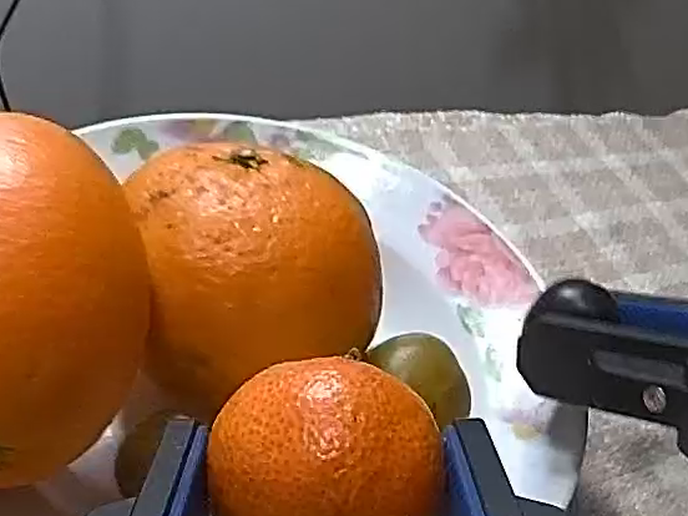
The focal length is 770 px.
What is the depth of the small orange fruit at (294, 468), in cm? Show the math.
True span ~ 3.5 cm
Opposite edges: (206, 468), (441, 468)
Apparent span = 441 - 206 = 235 px
Distance from the camera = focal length * true span / apparent span = 770 * 3.5 / 235 = 11.5 cm
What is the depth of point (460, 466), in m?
0.11
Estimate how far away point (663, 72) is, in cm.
67.1
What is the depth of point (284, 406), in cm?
11.0
